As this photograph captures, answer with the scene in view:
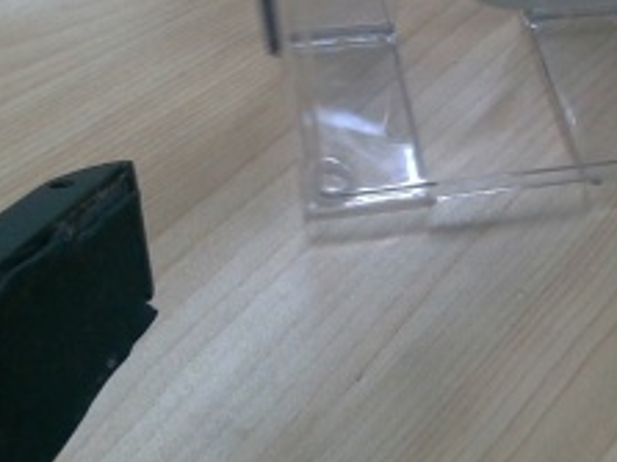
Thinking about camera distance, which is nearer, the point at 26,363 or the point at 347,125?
the point at 26,363

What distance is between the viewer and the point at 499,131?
0.208 m

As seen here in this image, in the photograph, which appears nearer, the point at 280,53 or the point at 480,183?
the point at 480,183

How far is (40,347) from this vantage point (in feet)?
0.248

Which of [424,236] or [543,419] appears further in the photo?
[424,236]

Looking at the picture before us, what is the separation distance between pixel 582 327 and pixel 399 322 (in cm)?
5.6

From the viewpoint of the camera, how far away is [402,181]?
20.1cm

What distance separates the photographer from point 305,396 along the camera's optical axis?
174mm

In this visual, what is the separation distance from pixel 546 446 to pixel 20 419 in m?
0.139

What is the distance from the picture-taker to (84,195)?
0.282 ft

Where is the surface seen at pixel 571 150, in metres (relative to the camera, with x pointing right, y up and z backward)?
(0.094, 0.029, -0.203)

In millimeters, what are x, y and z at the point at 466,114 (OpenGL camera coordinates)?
(58, 42, -212)

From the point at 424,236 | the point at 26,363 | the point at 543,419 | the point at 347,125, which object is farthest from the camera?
the point at 347,125

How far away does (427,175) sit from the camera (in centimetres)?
20.2

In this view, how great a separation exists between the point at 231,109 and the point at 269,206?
4.2cm

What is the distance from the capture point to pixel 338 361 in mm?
178

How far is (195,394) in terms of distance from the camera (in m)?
0.177

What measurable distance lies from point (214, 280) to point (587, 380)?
116 millimetres

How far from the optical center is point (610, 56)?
0.722ft

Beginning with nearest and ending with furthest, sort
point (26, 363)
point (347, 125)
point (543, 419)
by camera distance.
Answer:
point (26, 363) < point (543, 419) < point (347, 125)

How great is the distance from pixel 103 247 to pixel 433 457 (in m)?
0.116

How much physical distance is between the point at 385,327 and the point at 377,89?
90mm

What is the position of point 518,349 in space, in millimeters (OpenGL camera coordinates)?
(63, -36, -175)
